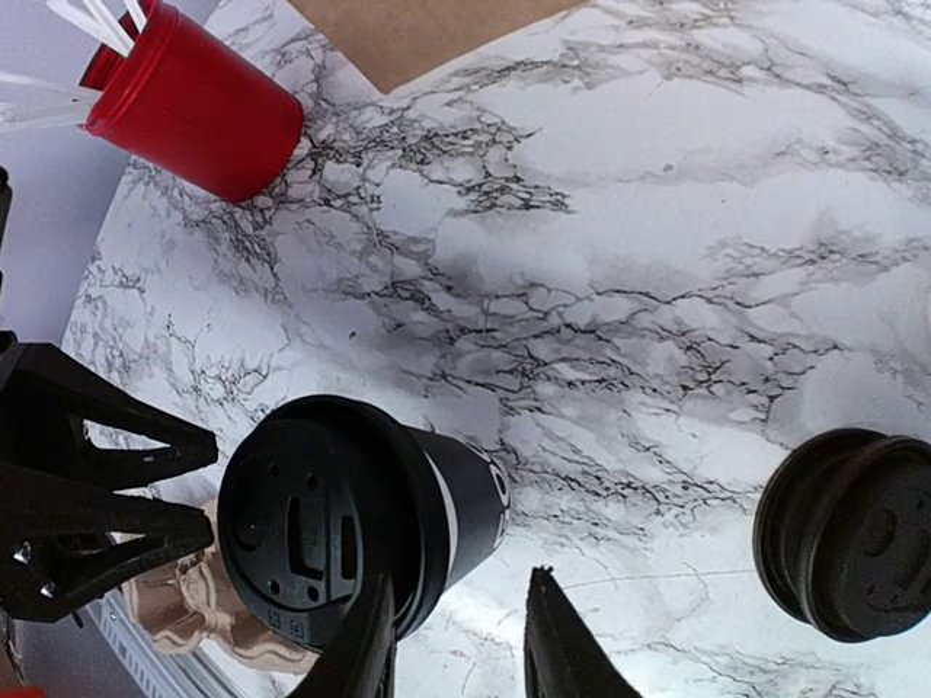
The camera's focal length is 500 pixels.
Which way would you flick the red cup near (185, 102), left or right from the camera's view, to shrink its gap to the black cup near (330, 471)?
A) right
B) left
A
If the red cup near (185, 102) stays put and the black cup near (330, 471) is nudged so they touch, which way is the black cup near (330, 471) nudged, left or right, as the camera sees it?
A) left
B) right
A
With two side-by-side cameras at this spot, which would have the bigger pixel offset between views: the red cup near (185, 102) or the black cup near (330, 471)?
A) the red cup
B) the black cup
B
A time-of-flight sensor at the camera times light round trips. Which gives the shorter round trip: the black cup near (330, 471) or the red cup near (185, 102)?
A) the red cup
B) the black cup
B
